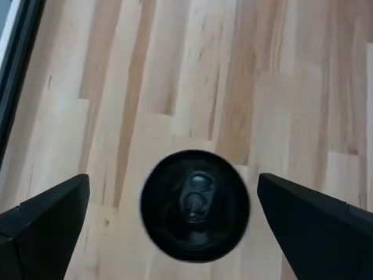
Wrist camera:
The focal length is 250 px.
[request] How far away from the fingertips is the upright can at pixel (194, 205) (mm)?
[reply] ~17 millimeters
